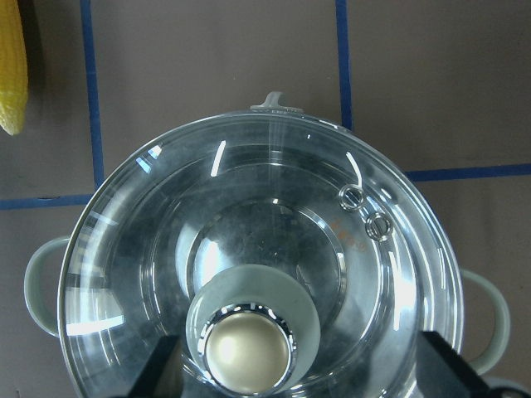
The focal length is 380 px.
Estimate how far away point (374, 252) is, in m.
0.291
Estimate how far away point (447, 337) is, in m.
0.222
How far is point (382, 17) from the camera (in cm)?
35.1
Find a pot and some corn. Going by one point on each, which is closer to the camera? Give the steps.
Pot: at (253, 213), depth ~ 31.0 cm
Corn: at (13, 66), depth ~ 34.2 cm
Depths: 31.0 < 34.2
Closer to the camera: pot
